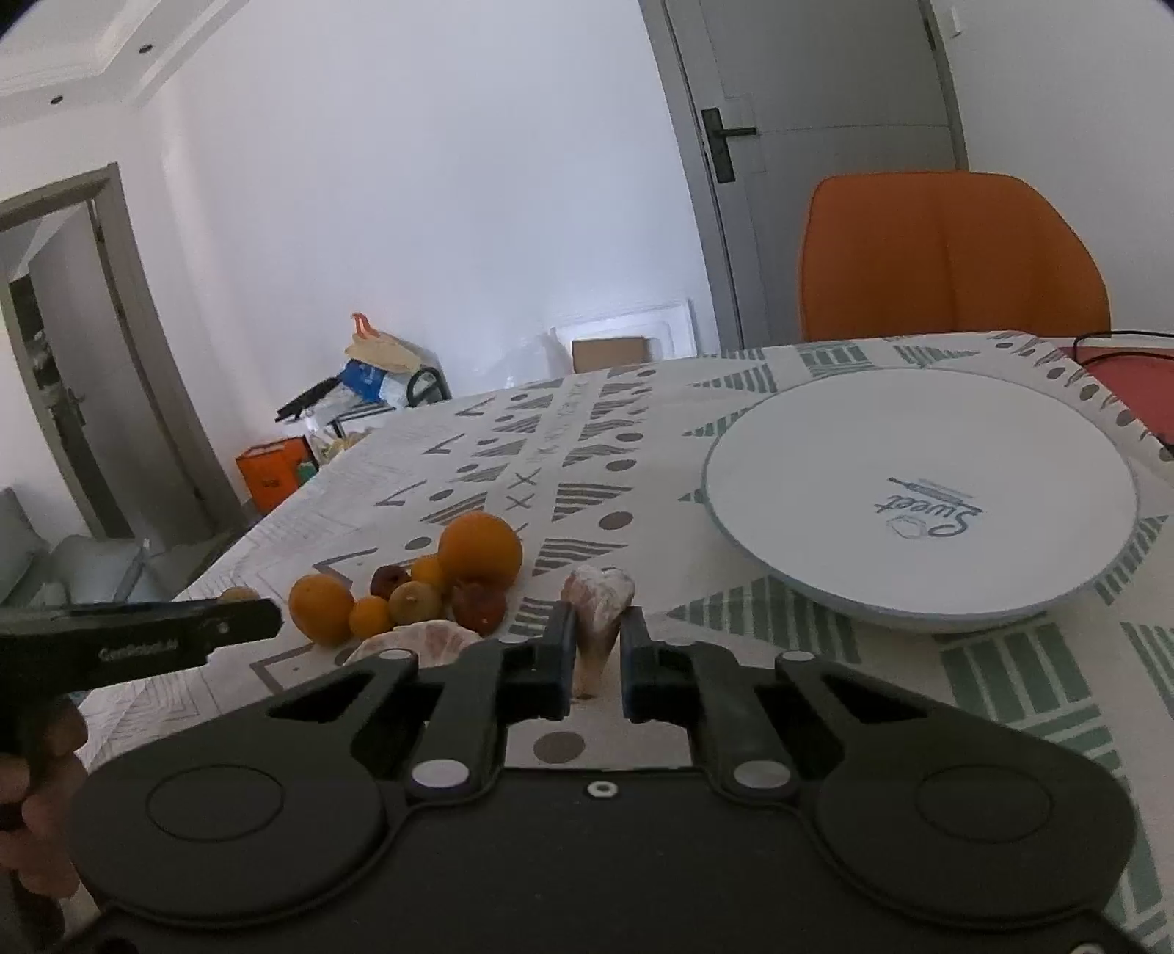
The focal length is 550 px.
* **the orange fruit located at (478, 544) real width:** 41 mm
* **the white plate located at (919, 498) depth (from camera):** 241 mm
